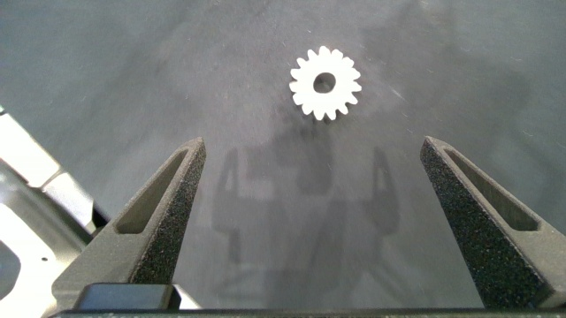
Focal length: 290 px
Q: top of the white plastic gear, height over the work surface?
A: About 2.6 cm
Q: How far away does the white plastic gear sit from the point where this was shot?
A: About 16.8 cm
